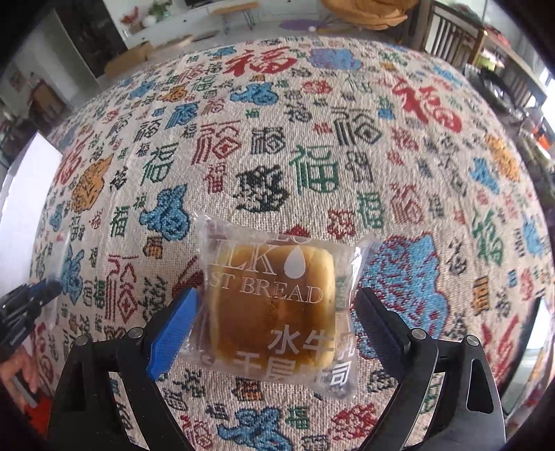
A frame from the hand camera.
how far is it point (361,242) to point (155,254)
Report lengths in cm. 16.5 centimetres.
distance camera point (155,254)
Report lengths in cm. 16.1 centimetres.
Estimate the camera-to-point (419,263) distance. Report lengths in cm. 13.4 centimetres.
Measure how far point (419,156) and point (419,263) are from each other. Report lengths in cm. 10.8 centimetres.
